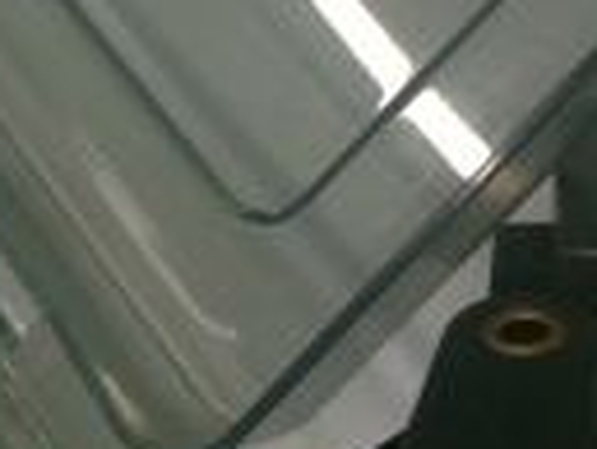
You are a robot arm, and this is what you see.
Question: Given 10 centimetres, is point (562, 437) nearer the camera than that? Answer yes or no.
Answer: yes

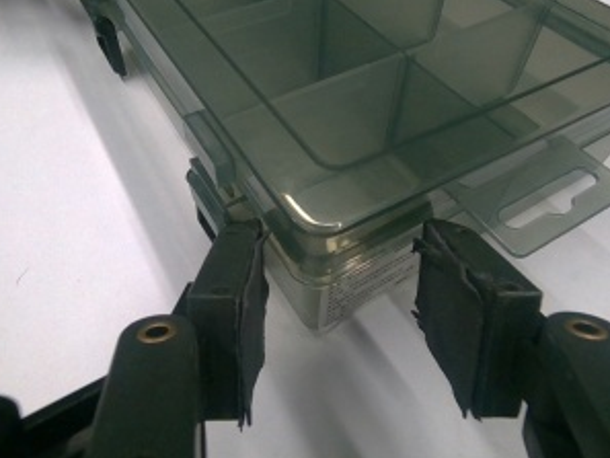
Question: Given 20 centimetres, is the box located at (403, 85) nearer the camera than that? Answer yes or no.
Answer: yes

